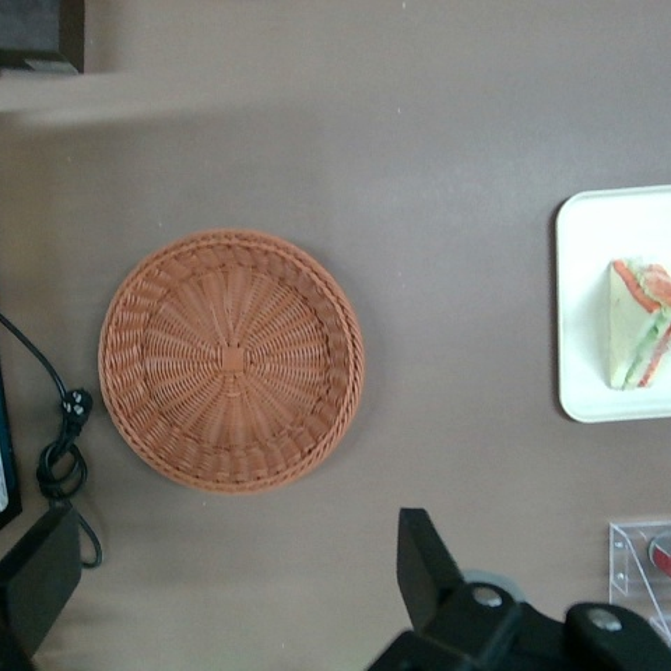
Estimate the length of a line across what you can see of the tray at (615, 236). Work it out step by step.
True span: about 26.6 cm
Edge pixels: (640, 188), (640, 418)
Span in pixels = 418 - 188 = 230 px
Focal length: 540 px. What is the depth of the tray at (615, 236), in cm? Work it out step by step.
Distance = focal length * true span / span in pixels = 540 * 26.6 / 230 = 62.5 cm
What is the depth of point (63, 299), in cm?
64.5
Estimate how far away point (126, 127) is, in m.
0.620
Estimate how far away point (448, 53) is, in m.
0.600
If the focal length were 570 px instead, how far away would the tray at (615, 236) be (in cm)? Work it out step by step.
Distance = focal length * true span / span in pixels = 570 * 26.6 / 230 = 65.9 cm
